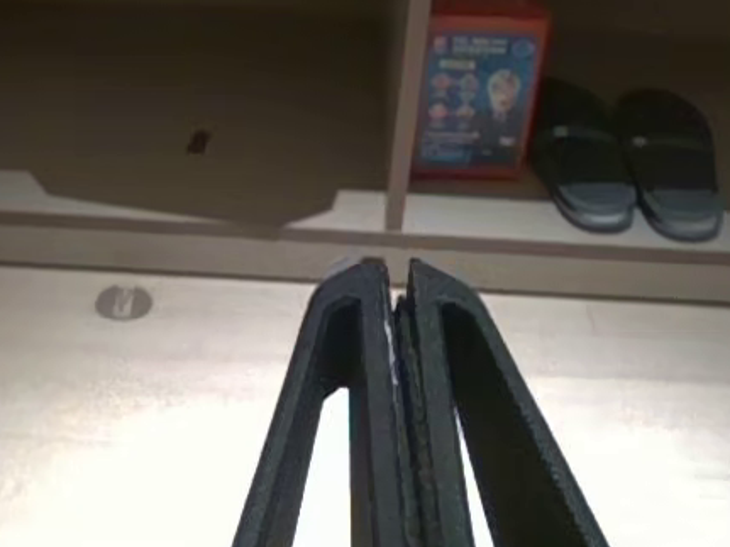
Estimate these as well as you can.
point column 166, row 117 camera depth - 130 cm
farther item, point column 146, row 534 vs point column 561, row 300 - point column 561, row 300
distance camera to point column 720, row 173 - 130 cm
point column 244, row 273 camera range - 119 cm
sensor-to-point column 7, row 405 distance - 102 cm
